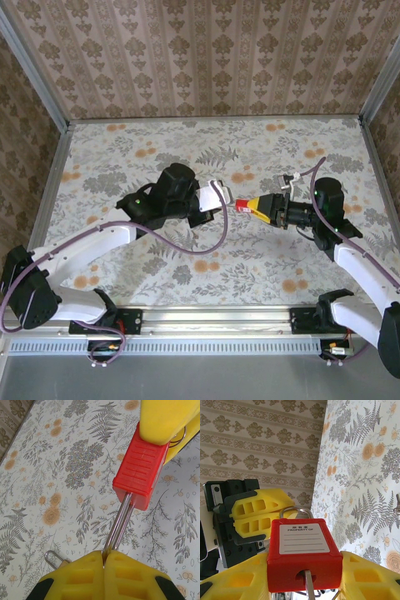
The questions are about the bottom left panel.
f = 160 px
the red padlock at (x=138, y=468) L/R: right
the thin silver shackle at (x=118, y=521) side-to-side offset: 8 millimeters right
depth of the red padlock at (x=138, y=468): 85 millimeters
